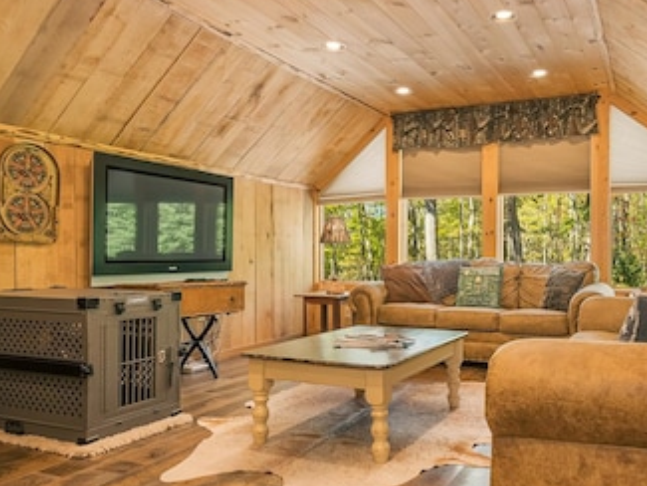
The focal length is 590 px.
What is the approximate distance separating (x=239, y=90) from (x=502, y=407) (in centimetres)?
374

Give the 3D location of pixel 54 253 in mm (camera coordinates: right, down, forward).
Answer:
(-1743, 71, 4315)

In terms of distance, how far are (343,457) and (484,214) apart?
11.6 feet

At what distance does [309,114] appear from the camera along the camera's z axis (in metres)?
5.56

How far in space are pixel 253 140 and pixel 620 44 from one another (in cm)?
315

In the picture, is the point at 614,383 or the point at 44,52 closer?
the point at 614,383

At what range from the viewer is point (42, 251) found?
425cm

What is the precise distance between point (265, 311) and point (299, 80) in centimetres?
233

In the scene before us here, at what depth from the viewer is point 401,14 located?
3.54 meters

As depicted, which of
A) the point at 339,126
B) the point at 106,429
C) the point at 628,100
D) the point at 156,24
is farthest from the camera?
the point at 339,126

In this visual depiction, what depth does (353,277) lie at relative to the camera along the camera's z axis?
6.99m

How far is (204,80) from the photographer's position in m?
4.54

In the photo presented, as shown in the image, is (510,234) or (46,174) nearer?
(46,174)

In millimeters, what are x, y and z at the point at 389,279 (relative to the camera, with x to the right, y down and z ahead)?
(604, 327, 5217)

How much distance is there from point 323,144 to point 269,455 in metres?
3.81

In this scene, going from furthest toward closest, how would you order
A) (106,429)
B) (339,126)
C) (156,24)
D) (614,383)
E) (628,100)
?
(339,126), (628,100), (156,24), (106,429), (614,383)

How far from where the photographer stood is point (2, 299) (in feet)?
11.4

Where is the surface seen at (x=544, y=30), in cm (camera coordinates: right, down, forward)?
(146, -140, 369)

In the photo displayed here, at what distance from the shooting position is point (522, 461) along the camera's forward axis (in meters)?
1.67

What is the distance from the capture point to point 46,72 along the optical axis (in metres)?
3.77

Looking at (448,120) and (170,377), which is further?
(448,120)

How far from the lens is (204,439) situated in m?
3.19

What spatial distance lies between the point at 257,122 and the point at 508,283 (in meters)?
2.57
